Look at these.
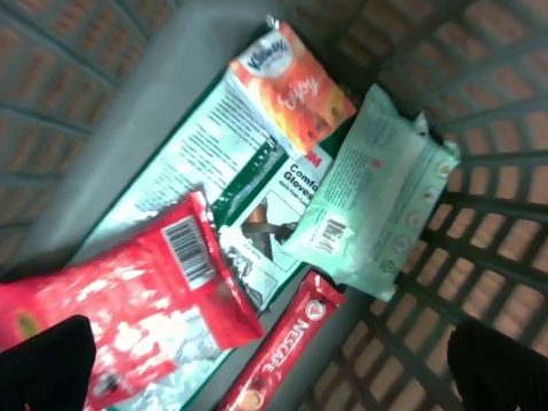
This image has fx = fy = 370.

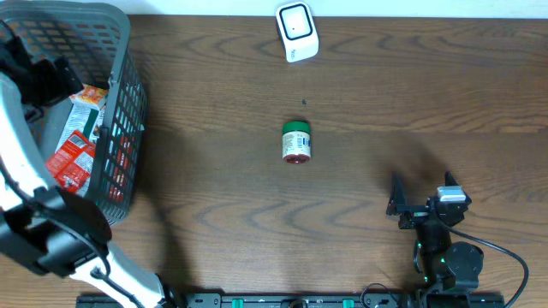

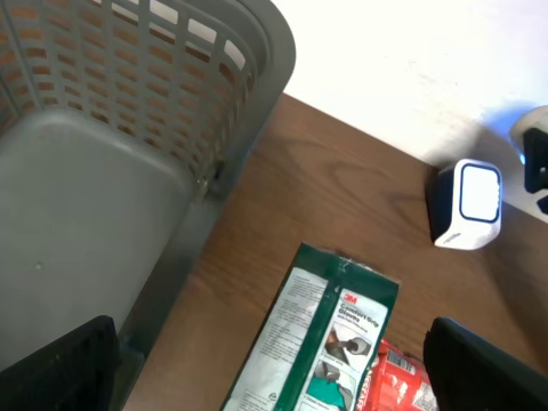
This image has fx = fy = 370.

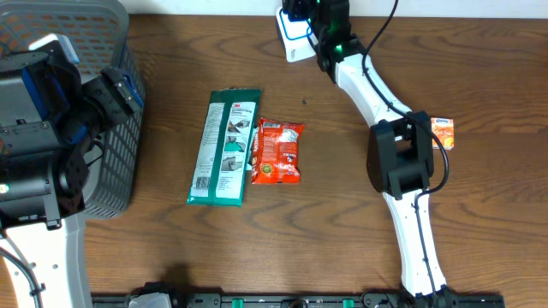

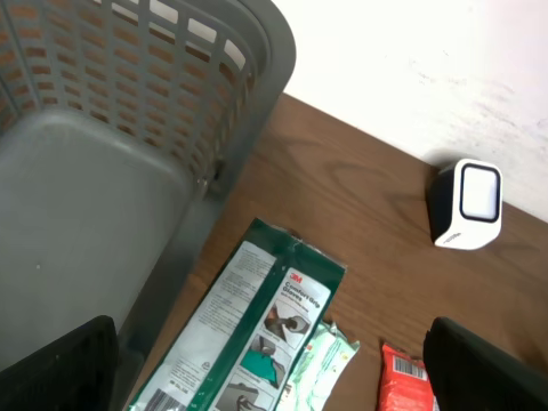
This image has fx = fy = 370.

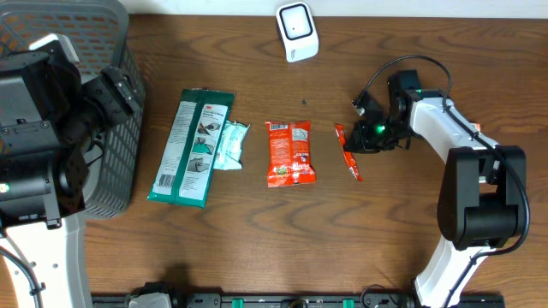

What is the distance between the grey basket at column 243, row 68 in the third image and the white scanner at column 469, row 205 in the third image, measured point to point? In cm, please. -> 41.2cm
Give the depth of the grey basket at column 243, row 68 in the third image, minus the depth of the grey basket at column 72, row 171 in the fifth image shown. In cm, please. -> -14.8cm
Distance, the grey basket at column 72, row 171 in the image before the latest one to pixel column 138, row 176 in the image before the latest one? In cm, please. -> 7.5cm
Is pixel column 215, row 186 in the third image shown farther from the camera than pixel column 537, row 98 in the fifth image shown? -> no
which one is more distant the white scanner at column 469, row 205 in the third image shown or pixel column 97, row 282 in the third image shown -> the white scanner at column 469, row 205 in the third image shown
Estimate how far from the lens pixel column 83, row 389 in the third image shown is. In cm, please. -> 8.3cm
